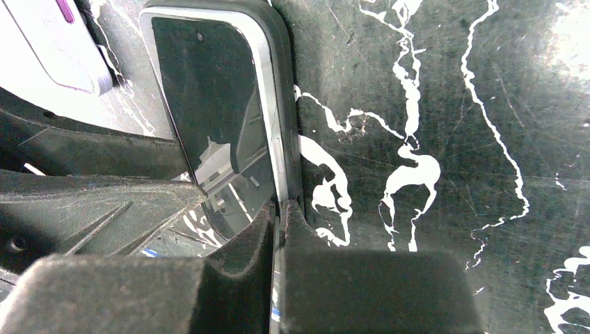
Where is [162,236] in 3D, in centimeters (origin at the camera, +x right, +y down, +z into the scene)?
(-14.5, 7.3, 32.6)

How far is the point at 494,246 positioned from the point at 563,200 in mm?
31

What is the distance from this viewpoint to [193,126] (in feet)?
0.495

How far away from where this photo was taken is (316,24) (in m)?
0.104

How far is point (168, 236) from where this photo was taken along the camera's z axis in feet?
1.042

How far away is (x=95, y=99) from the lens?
225 millimetres

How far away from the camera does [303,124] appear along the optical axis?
0.436 feet

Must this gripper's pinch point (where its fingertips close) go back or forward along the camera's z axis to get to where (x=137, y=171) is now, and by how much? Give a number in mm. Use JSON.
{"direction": "forward", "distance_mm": 31}

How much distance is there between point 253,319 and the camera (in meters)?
0.072

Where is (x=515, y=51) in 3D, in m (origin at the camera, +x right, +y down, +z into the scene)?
(0.059, -0.032, 0.080)

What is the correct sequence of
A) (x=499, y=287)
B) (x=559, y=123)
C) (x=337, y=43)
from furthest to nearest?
1. (x=499, y=287)
2. (x=337, y=43)
3. (x=559, y=123)

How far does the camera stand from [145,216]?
0.487 feet

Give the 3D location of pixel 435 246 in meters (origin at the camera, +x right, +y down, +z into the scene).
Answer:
(0.062, 0.034, 0.132)

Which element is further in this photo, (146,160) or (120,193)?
(146,160)

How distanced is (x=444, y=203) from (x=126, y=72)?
0.190 metres

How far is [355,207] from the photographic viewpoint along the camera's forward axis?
145mm

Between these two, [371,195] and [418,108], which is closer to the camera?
[418,108]

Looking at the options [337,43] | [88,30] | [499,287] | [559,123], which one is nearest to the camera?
[559,123]

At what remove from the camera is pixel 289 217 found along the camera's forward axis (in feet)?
0.374

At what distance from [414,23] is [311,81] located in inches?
1.67

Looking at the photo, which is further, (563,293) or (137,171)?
(137,171)

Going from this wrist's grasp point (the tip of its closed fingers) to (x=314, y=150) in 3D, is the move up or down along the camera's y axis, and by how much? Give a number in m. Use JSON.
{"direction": "up", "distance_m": 0.026}

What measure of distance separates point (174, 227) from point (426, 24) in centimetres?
27.1

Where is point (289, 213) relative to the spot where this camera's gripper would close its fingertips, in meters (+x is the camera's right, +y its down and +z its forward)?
(0.006, 0.000, -0.031)

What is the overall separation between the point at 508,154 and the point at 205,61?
0.368ft

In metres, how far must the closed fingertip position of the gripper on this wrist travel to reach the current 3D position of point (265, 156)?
0.030

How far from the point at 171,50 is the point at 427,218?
0.129 metres
